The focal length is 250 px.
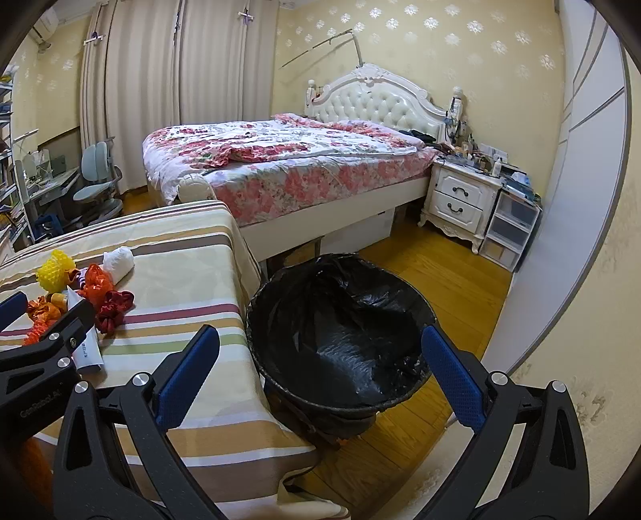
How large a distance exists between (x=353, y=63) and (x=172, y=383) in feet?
9.720

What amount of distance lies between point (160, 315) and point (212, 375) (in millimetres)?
96

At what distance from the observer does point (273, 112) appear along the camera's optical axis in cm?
297.9

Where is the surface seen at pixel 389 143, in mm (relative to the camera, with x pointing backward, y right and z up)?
(-1350, 414, 698)

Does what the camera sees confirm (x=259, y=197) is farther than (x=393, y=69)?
No

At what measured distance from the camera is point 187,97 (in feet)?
6.775

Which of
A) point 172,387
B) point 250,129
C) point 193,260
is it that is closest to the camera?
point 172,387

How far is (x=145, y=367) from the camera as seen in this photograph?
162mm

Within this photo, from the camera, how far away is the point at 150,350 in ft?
0.583

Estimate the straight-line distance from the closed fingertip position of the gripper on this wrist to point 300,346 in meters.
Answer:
0.297

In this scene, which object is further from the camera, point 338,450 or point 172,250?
point 338,450

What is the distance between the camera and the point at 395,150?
1.289 m

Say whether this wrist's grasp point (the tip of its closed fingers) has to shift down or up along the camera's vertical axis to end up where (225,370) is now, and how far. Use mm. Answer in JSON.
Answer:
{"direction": "down", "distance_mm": 58}

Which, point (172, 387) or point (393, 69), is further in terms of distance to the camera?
point (393, 69)

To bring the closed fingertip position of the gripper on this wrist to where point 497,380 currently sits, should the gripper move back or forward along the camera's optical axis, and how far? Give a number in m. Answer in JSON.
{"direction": "back", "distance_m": 0.071}

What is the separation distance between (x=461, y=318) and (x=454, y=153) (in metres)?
1.276

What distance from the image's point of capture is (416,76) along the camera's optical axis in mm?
1680

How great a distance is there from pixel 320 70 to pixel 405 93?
1.257 meters

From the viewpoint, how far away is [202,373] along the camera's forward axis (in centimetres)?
8.6

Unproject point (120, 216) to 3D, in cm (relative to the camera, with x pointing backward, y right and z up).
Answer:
(-178.7, -194.7, 40.7)

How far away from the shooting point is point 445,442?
19.52 inches

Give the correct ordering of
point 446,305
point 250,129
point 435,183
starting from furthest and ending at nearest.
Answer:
point 250,129, point 435,183, point 446,305

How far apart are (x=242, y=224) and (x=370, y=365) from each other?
2.069 feet

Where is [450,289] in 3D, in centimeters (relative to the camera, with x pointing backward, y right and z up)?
(-123.8, 72.1, -17.5)

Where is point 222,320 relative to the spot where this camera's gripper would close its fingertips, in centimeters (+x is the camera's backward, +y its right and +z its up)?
(-9.6, -9.8, -2.5)

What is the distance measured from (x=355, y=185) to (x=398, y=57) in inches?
70.31

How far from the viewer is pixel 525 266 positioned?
1020mm
